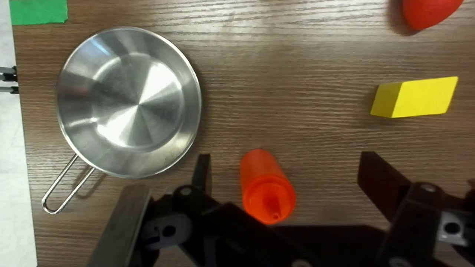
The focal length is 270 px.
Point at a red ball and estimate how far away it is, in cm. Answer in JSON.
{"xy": [428, 13], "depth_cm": 22.7}
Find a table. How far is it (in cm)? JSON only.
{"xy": [289, 81], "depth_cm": 26.5}
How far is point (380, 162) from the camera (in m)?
0.142
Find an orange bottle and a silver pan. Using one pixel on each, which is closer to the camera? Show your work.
Orange bottle: at (265, 182), depth ~ 19.3 cm
Silver pan: at (133, 103), depth ~ 27.5 cm
Comparison: 19.3 < 27.5
Closer to the camera: orange bottle
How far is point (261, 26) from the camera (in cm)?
26.1
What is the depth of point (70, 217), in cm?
30.3
